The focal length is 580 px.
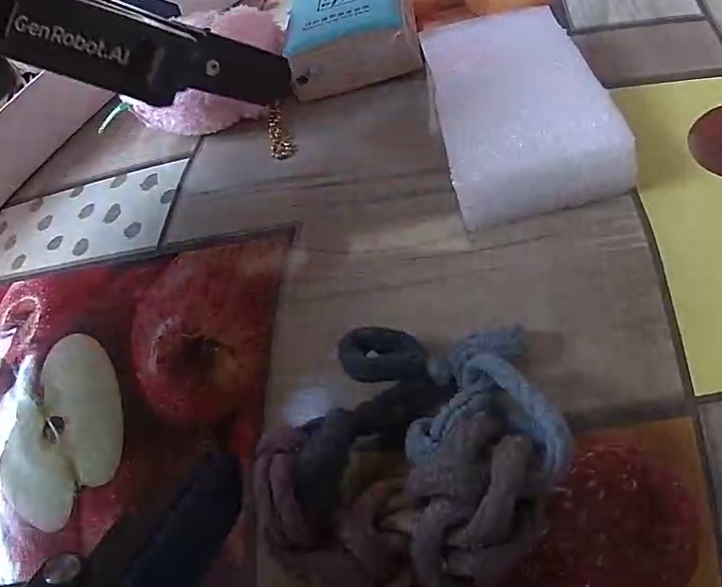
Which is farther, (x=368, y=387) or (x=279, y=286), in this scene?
(x=279, y=286)

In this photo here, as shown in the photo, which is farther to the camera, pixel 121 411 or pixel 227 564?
pixel 121 411

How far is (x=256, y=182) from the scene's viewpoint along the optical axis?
0.203 meters

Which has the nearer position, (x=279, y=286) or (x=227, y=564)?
(x=227, y=564)

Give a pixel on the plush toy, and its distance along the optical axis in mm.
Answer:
[192, 109], 212 mm

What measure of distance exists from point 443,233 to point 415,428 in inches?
2.68

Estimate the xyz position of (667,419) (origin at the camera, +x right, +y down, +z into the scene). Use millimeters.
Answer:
(66, 28, 113)

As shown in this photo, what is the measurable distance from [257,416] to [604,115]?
124 mm

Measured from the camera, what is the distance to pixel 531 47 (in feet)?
0.571

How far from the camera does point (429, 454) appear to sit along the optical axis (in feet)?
0.340

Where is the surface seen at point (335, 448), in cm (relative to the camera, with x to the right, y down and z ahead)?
(-0.6, 2.9, 10.9)

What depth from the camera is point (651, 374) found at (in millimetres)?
119

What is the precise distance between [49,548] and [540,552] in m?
0.138

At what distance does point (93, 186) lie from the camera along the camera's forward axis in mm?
240

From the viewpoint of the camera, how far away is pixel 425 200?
173mm

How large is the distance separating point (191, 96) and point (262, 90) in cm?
4.1

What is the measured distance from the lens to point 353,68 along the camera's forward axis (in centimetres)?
21.0

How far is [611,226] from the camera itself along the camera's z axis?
146 millimetres
